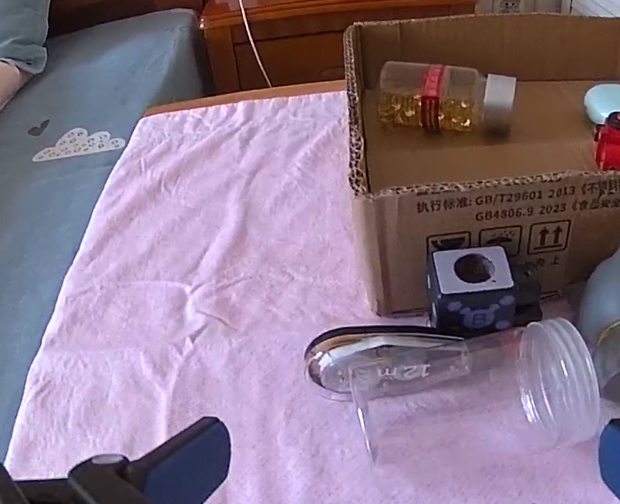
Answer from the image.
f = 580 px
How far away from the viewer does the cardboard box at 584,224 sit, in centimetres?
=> 24.2 centimetres
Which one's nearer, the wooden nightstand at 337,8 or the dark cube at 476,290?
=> The dark cube
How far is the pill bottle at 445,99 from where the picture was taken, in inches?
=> 14.1 inches
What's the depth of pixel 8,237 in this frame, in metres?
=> 0.541 metres
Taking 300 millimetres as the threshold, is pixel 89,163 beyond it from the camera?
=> Yep
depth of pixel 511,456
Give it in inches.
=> 8.5 inches
